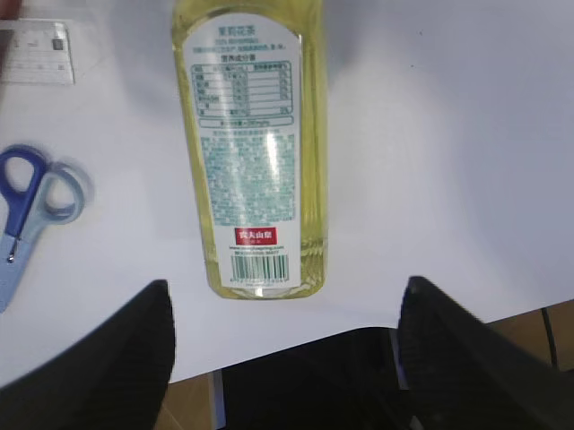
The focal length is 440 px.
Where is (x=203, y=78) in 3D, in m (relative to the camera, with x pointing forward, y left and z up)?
(0.167, 0.033, 0.045)

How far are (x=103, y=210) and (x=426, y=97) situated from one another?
19.5cm

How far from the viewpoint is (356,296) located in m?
0.282

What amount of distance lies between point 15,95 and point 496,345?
0.257 metres

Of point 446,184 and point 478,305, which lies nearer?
point 446,184

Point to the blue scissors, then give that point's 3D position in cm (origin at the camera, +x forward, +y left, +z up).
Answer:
[28, 196], at (25.6, 15.0, 0.1)

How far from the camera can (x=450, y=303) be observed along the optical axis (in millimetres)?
102

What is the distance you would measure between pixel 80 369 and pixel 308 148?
12.5 centimetres

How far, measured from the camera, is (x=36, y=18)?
0.724 ft

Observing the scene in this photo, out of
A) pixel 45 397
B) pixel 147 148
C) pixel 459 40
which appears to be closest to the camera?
pixel 45 397

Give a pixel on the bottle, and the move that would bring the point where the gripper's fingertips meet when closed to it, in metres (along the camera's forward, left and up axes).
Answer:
[250,142], offset (0.054, 0.014, 0.048)

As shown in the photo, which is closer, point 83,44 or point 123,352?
point 123,352

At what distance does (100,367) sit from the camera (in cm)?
7.6

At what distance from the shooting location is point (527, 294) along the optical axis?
0.275 meters

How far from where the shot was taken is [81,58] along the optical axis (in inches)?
9.01

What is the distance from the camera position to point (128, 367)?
88 millimetres

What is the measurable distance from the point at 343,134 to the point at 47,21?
160mm

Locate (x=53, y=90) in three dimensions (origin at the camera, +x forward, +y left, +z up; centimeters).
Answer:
(23.7, 12.6, 5.8)

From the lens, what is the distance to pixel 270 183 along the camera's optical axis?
0.599 feet
